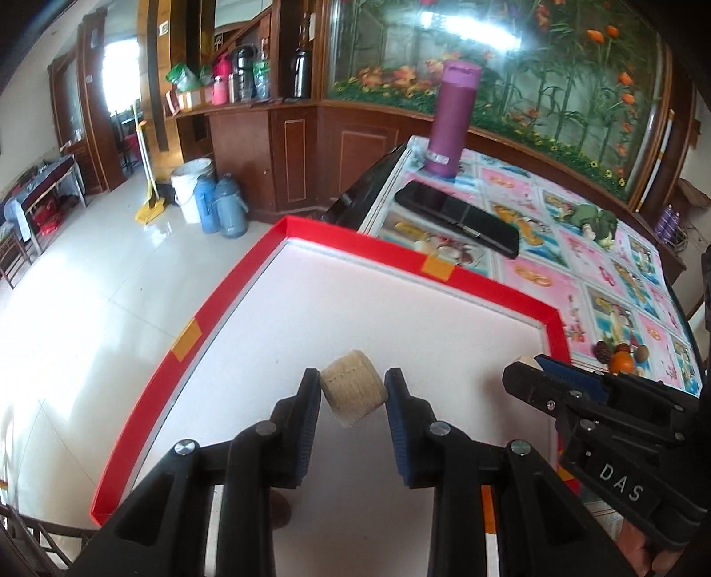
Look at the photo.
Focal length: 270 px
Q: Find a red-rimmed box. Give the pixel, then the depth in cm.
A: (400, 254), 22 centimeters
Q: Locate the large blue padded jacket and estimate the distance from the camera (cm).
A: can't see any large blue padded jacket
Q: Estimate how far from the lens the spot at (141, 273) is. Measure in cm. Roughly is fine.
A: 123
